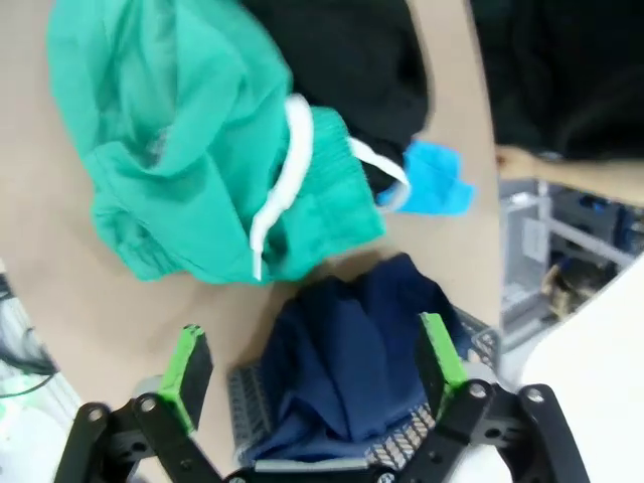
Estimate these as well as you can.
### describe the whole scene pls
A two-fingered black gripper with bright green pads points at a beige surface. A green garment with a white drawstring lies next to black fabric and a small bright blue piece, and a navy cloth sits in a grey basket between the fingers. More black fabric and some metal framing are visible off to the right.

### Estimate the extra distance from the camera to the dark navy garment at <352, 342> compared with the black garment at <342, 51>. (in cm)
Around 7.0 cm deeper.

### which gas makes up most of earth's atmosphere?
nitrogen

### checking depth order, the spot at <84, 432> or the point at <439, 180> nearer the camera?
The spot at <84, 432> is in front.

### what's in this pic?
A robot gripper's view of a beige surface with crumpled green and black clothes on it, plus a grey basket holding a navy cloth.

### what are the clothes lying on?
a beige tabletop

